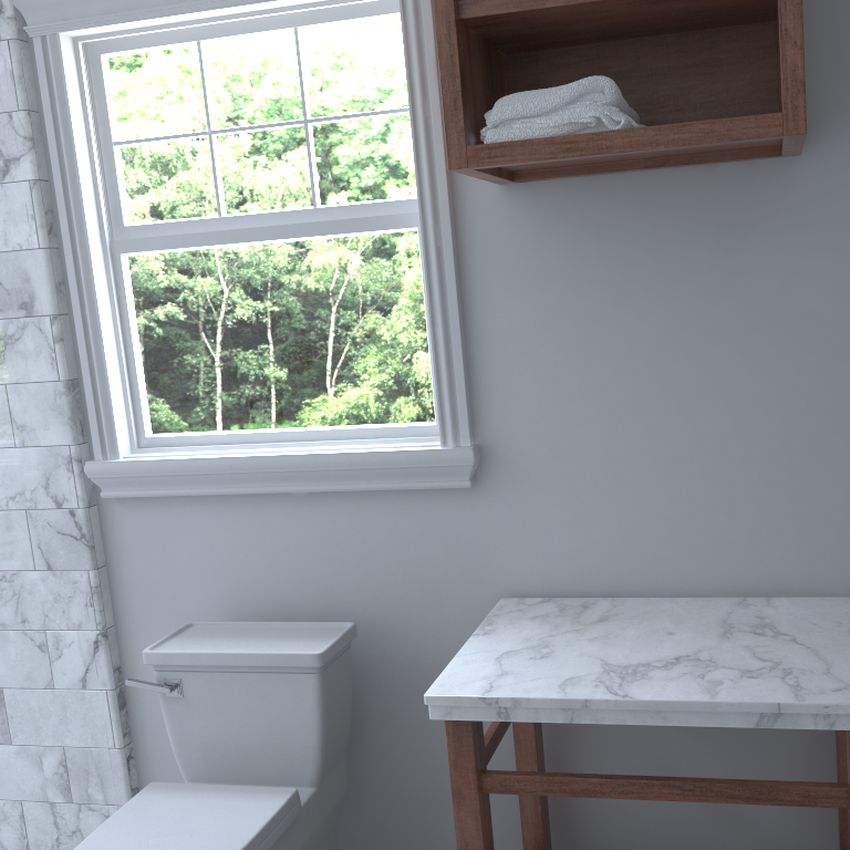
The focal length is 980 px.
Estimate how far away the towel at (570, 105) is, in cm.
191.0
